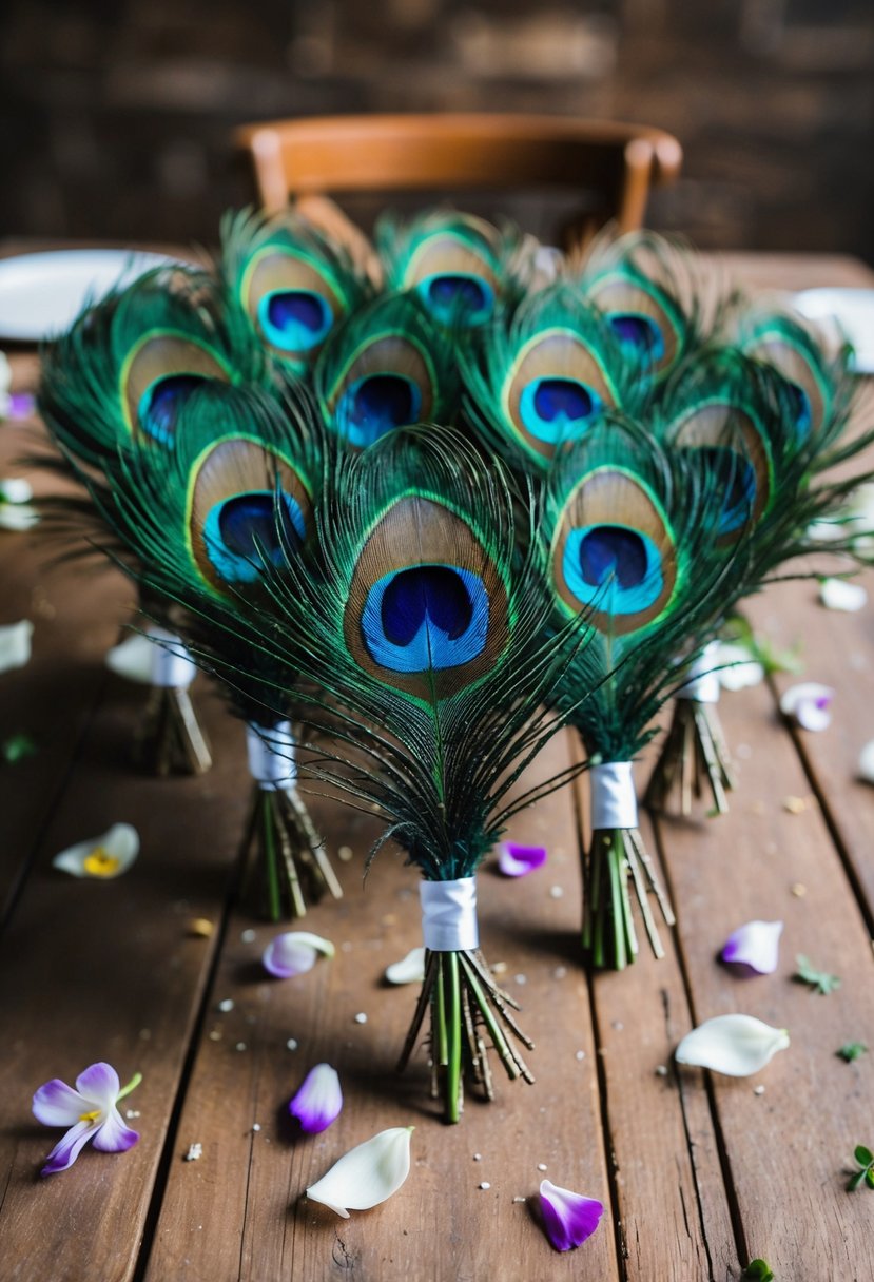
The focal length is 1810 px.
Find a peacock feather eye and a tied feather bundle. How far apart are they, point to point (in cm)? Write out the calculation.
Peacock feather eye: at (426, 603), depth ~ 62.4 cm
Tied feather bundle: at (427, 695), depth ~ 62.4 cm
Gap across the image ~ 3.2 cm
Depth gap = 62.4 - 62.4 = 0.0 cm
Total distance = sqrt(gap across the image**2 + depth gap**2) = sqrt(3.2**2 + 0.0**2) = 3.2 cm
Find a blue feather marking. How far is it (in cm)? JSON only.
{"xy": [426, 618], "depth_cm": 62.3}
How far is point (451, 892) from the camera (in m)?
0.642
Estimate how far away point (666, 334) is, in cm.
86.6
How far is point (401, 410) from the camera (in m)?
0.797
